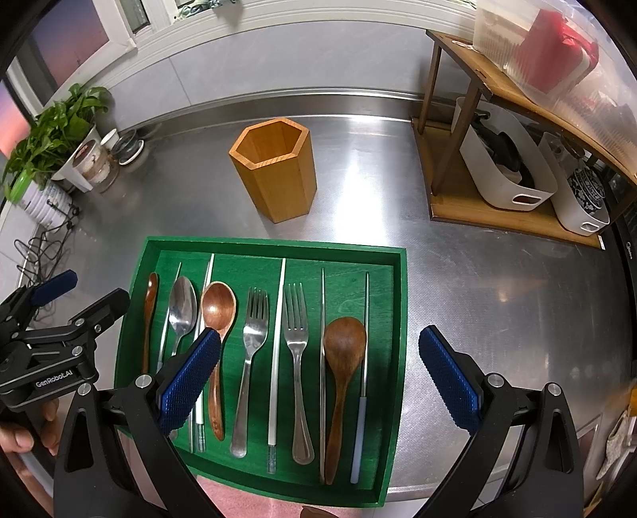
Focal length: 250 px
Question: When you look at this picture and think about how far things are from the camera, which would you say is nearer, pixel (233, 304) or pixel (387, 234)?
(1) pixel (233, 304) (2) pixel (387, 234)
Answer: 1

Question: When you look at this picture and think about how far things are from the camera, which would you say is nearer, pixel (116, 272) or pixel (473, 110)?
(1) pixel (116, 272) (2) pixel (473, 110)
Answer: 2

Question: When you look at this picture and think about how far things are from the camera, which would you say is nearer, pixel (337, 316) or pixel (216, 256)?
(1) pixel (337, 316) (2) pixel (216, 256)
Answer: 1

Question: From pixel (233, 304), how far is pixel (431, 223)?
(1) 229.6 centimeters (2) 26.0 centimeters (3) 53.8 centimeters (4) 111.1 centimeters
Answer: 2

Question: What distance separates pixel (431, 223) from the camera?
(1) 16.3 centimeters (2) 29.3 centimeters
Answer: 2

